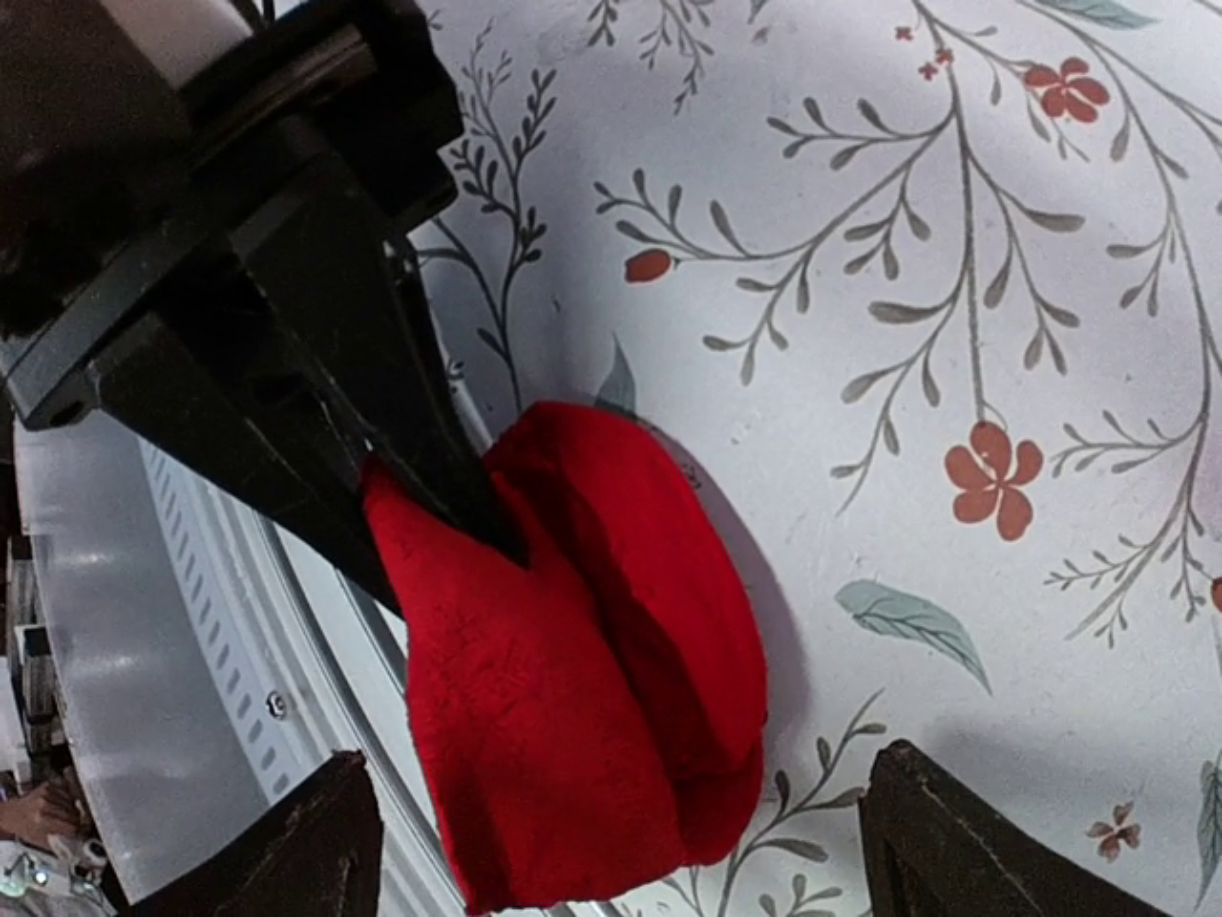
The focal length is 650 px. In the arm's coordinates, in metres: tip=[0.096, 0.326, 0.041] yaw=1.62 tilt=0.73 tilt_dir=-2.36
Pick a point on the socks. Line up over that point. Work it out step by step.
Socks: at (573, 669)
Going straight down, the gripper lands at: (622, 787)
Offset right in the image ≈ -0.009 m
Offset up in the image ≈ 0.018 m
Image right, in the arm's axes = (cos(yaw), sin(yaw)) = (cos(1.62), sin(1.62)) = (-0.049, 0.999)
Image up, in the arm's axes = (-sin(yaw), cos(yaw)) = (-0.999, -0.049)
Move = offset right × image right + offset up × image up = -0.009 × (-0.049, 0.999) + 0.018 × (-0.999, -0.049) = (-0.018, -0.010) m
Goal = tip + move = (0.096, 0.326) + (-0.018, -0.010) = (0.078, 0.316) m
Length of the move = √((-0.018)² + (-0.010)²) = 0.021 m
Lined up before the move (within 0.02 m)? 0.021 ≥ 0.02, so no
